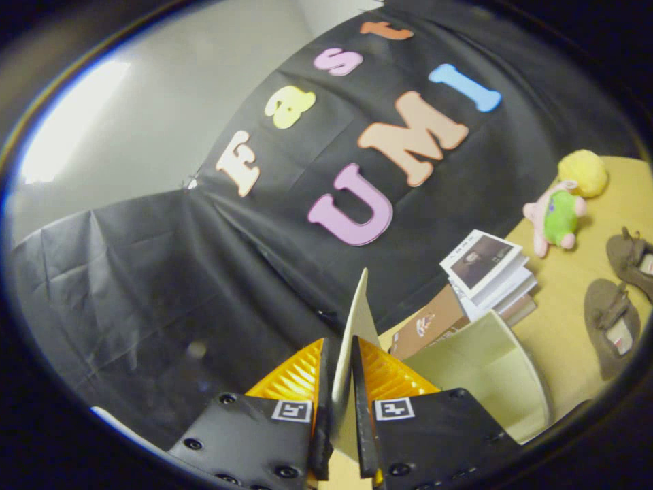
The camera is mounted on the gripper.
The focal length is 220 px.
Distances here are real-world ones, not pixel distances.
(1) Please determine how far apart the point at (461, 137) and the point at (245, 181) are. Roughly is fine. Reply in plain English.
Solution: Measured point to point, the point at (461, 137) and the point at (245, 181) are 104 centimeters apart.
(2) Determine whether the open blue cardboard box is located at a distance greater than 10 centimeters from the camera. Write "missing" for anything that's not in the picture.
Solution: missing
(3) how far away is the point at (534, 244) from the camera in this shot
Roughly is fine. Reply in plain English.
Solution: The point at (534, 244) lies at roughly 43 centimeters from the camera.
